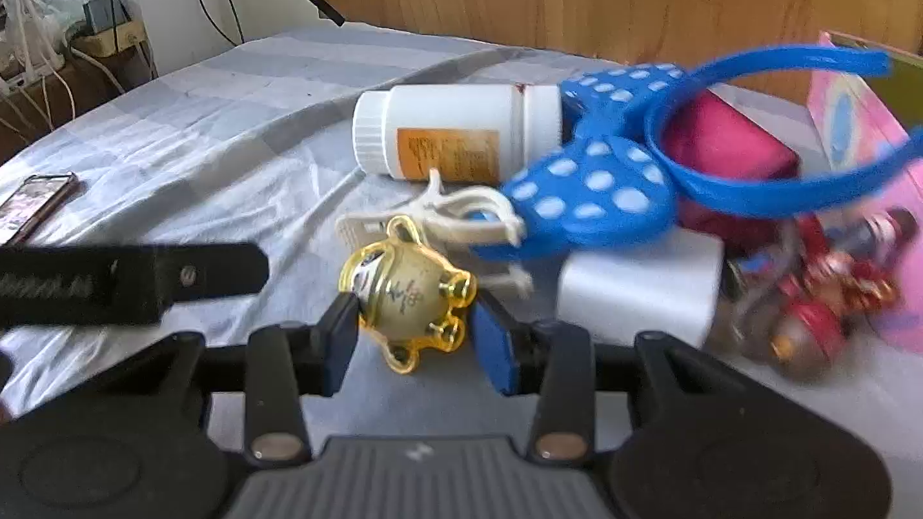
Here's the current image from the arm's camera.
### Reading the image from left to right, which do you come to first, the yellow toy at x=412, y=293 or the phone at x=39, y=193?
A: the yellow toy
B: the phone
B

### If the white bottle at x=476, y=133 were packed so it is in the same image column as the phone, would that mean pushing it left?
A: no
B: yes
B

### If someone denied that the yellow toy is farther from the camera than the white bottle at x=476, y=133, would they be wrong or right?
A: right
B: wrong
A

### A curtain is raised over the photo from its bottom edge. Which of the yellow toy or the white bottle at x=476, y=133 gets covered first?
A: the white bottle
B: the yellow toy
B

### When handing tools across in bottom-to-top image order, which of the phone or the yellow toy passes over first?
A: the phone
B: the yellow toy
B

